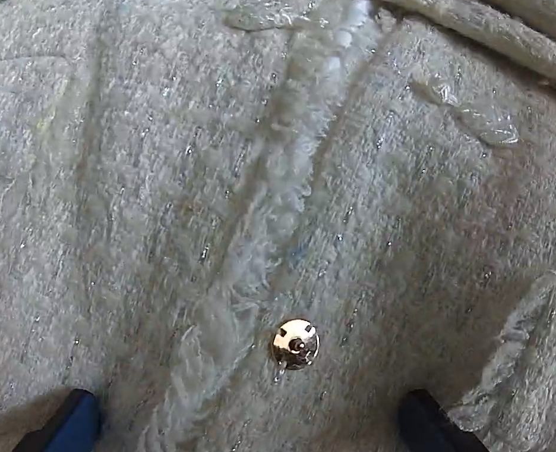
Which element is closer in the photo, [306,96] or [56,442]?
[56,442]

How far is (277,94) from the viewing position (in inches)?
4.45

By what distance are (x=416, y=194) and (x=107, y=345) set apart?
103 mm

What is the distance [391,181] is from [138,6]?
119 mm

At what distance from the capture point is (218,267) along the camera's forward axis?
0.099m

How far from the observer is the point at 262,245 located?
99 mm

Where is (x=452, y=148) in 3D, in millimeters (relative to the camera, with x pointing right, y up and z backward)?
(56, 27, -107)

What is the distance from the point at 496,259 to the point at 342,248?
50mm

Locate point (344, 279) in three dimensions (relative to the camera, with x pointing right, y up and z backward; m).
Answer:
(0.019, -0.014, -0.100)

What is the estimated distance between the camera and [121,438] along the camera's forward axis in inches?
3.38

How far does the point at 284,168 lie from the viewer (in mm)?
105

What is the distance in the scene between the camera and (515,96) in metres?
0.115

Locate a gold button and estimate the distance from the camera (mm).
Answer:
(296, 344), 95 mm

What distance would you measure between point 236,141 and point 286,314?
2.11 inches

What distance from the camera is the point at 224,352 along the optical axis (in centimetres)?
9.2

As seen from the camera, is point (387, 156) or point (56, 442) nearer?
point (56, 442)

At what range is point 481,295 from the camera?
9.6 centimetres

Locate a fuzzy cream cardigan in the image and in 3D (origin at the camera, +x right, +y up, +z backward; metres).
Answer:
[185,178], at (-0.028, 0.015, -0.107)

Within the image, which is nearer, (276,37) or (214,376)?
(214,376)
